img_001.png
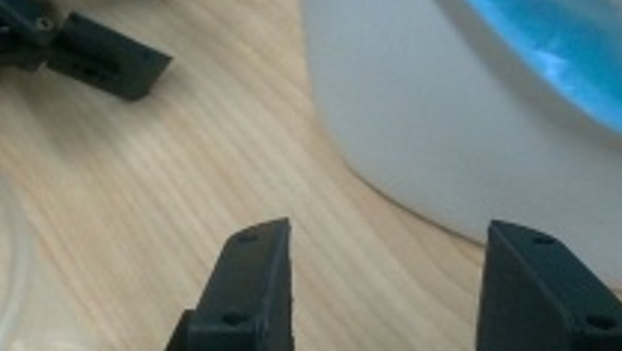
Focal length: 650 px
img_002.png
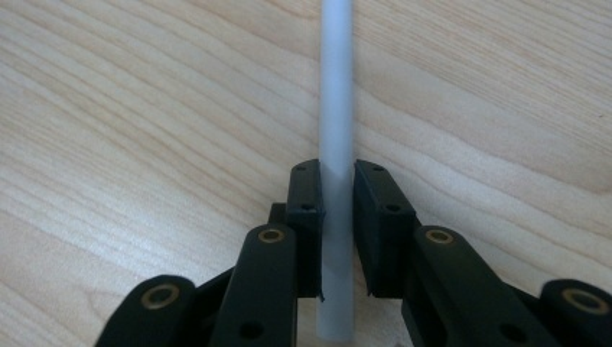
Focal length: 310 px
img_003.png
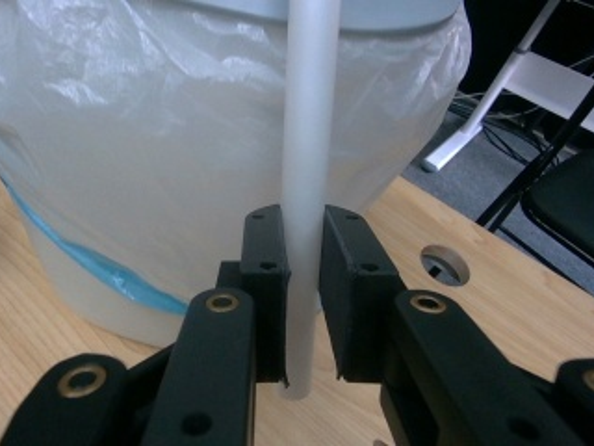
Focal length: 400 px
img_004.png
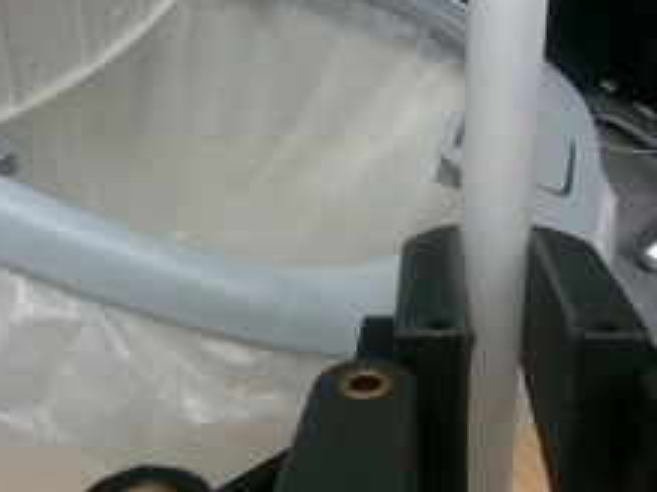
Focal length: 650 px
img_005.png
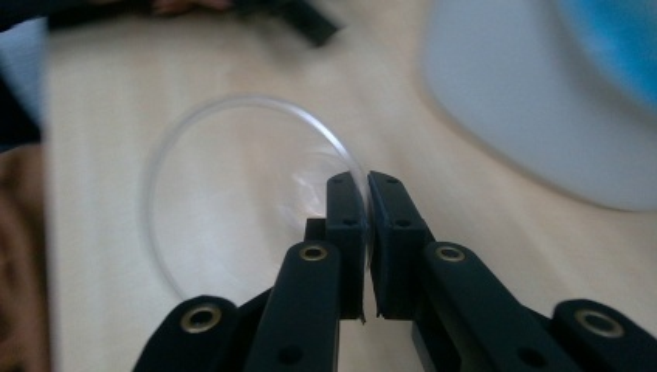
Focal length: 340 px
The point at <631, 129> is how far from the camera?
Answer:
About 135 millimeters
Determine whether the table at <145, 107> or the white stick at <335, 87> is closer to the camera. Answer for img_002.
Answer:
The white stick
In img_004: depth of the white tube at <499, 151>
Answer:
About 91 millimeters
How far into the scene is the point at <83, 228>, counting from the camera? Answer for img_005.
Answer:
About 193 millimeters
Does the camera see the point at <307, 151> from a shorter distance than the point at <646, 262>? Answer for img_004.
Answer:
Yes
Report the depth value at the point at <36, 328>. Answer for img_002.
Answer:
About 105 millimeters
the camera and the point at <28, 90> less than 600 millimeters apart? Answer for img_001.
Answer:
Yes
